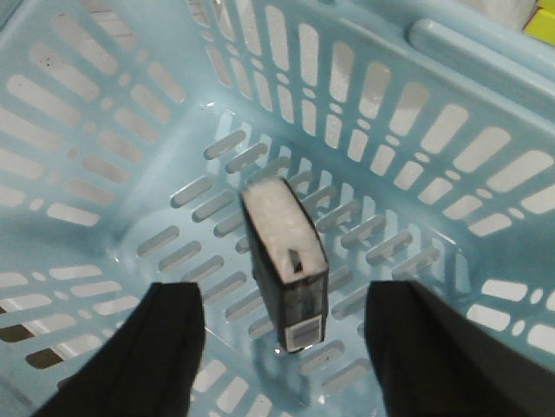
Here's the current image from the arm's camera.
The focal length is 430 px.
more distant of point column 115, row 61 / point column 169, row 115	Point column 169, row 115.
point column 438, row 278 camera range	31.2 cm.
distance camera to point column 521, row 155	18.7 cm.
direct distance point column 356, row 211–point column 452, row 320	24.0 cm.
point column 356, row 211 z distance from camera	32.7 cm.
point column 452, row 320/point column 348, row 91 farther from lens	Point column 348, row 91.
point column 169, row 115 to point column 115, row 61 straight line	7.7 cm.
